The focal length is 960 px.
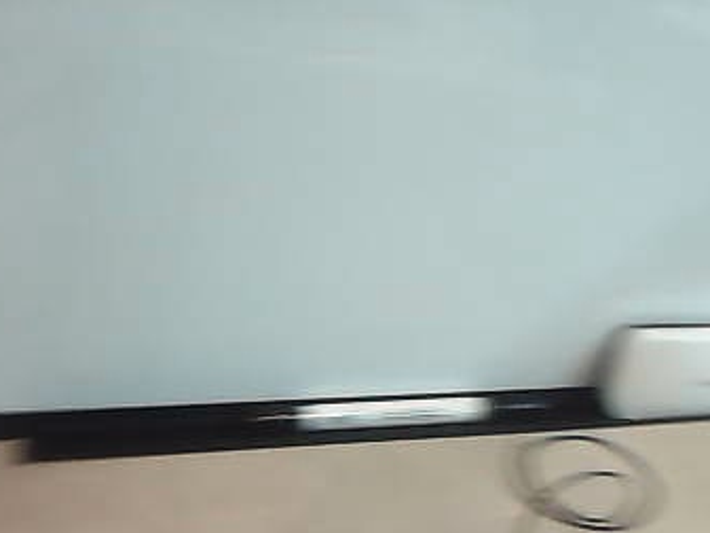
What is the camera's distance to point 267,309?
0.517 meters

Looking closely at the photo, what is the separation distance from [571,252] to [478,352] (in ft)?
0.266

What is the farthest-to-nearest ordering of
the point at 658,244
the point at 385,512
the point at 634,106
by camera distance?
the point at 385,512 > the point at 658,244 > the point at 634,106

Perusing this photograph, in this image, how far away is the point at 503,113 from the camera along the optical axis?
1.639 ft

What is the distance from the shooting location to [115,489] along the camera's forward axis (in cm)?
150.8

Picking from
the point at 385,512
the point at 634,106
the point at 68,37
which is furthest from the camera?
the point at 385,512

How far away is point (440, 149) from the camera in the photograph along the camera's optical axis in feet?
1.638

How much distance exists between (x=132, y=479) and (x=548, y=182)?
116.5 cm

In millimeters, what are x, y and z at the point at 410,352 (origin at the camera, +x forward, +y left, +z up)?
(554, -32, -49)

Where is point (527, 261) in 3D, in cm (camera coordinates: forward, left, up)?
(54.7, -9.9, 0.4)

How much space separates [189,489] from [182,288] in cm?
109.4

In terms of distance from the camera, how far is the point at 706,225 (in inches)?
22.46

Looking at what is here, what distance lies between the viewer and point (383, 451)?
65.86 inches

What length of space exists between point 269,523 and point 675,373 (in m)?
1.005

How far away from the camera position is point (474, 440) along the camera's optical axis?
1732mm

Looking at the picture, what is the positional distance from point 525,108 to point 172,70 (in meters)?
0.176

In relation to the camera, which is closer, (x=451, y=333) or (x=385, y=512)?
(x=451, y=333)

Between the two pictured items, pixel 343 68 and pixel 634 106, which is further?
pixel 634 106

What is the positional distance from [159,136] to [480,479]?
1.283m

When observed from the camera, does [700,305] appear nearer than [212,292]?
No

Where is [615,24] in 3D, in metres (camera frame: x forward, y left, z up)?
(0.492, -0.134, 0.125)

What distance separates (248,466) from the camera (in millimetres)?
1592

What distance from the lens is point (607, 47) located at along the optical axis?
0.497 meters
